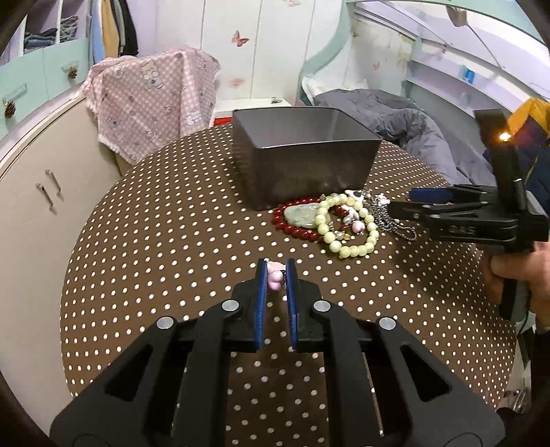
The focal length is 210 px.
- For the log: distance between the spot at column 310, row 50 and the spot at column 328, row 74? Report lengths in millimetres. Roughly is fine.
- 262 millimeters
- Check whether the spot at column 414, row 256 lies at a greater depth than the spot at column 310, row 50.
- no
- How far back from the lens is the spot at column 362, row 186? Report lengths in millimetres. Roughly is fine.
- 240 millimeters
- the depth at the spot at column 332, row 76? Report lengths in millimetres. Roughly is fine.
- 1448 millimeters
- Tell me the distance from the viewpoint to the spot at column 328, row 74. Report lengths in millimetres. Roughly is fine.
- 1434 millimeters
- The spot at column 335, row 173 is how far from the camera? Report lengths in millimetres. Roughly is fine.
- 203 millimeters
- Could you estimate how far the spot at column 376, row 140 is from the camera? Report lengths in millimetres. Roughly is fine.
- 192 millimeters
